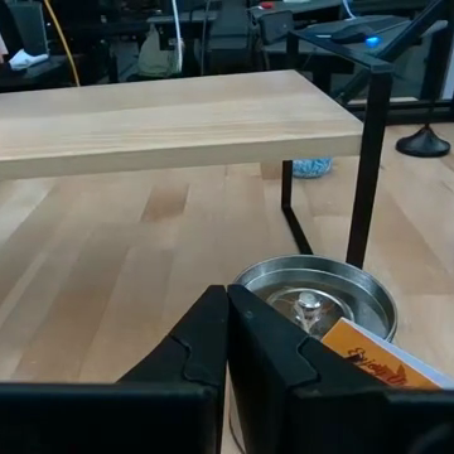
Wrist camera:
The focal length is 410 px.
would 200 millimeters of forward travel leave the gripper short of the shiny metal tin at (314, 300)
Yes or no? No
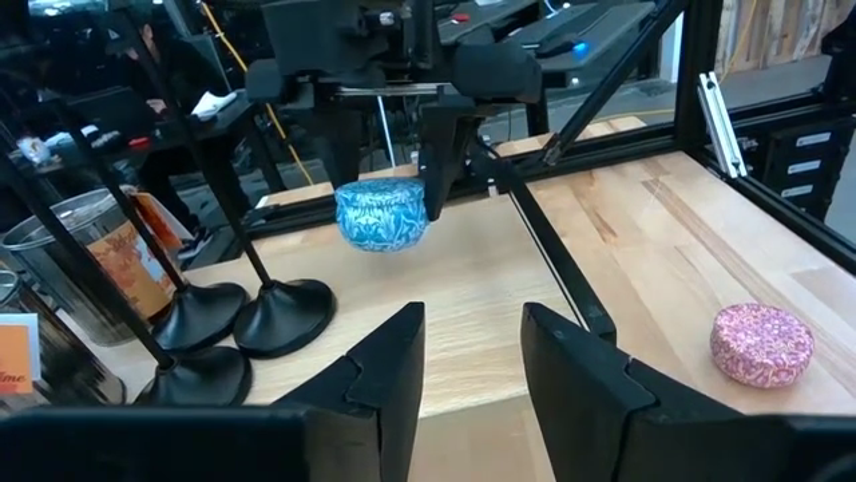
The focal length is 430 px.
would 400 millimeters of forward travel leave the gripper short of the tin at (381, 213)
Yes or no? No
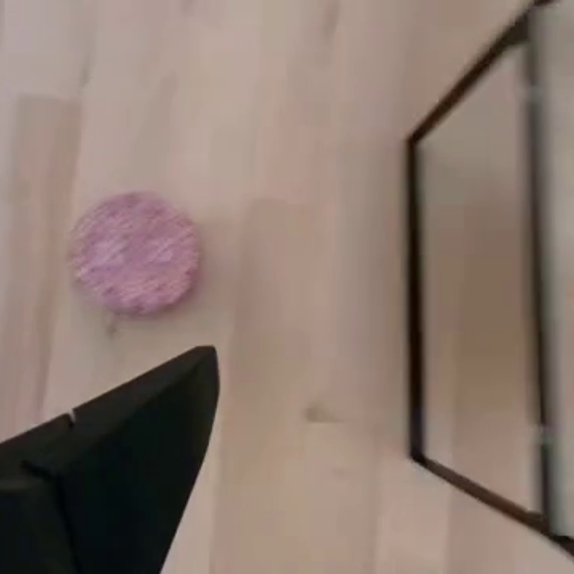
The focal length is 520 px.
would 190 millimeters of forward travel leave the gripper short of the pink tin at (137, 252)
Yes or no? No
